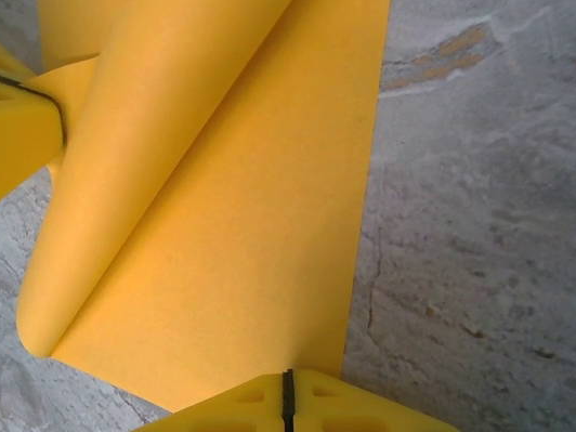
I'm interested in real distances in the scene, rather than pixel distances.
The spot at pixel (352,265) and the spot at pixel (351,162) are 0.8 inches apart.
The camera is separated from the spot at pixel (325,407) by 2.8 inches.
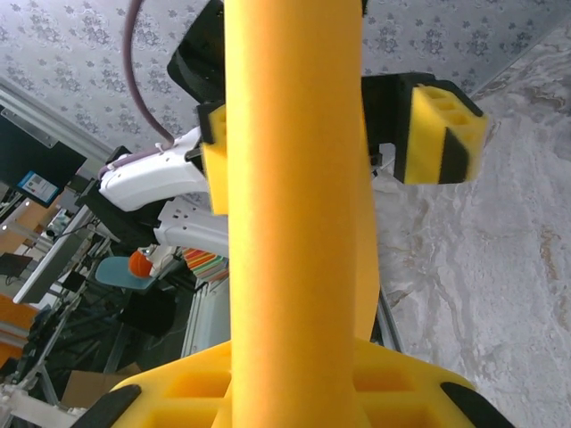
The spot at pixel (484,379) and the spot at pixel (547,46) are 20.7 inches apart.
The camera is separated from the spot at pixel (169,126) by 27.8 inches.
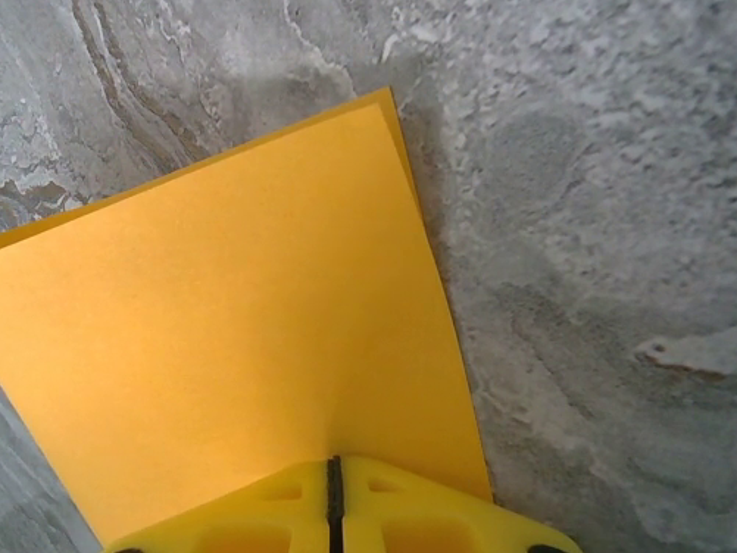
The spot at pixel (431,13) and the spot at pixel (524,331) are 1.6 inches apart.
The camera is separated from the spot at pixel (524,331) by 2.8 inches.
